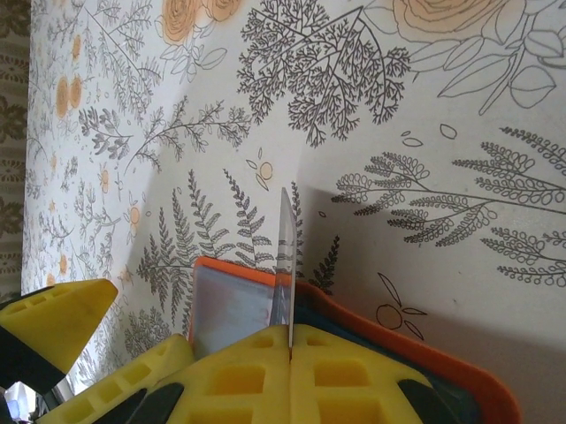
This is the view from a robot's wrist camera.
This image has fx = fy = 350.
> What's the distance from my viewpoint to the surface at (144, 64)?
8.5 inches or so.
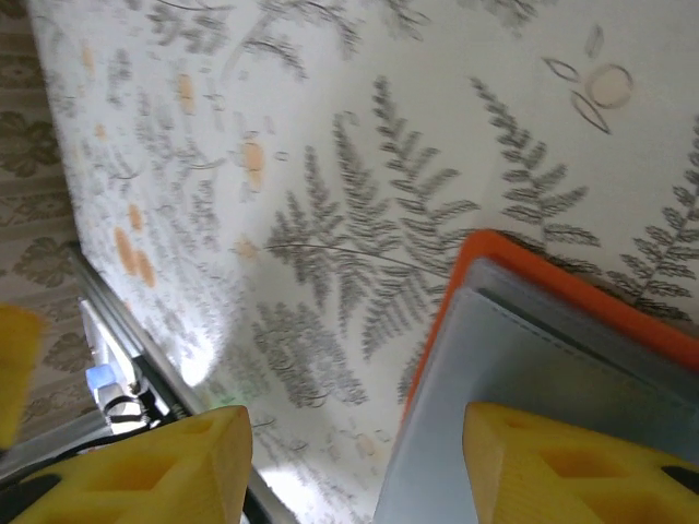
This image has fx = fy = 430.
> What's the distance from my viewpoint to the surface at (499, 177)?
3.9 inches or so.
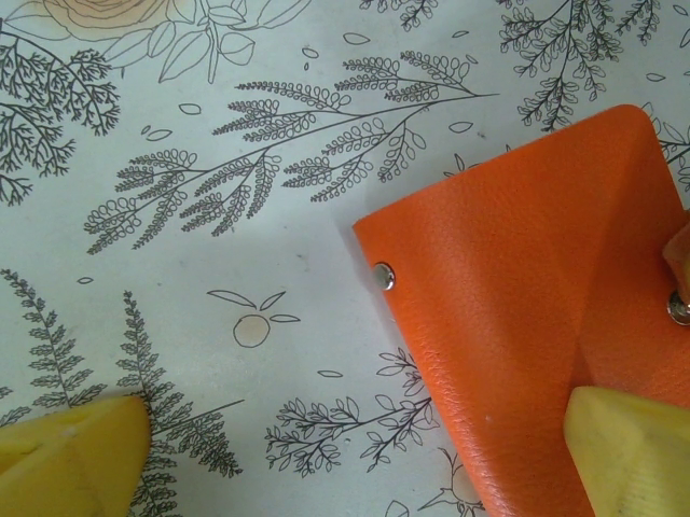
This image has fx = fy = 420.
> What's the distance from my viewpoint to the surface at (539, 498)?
3.5 inches or so.
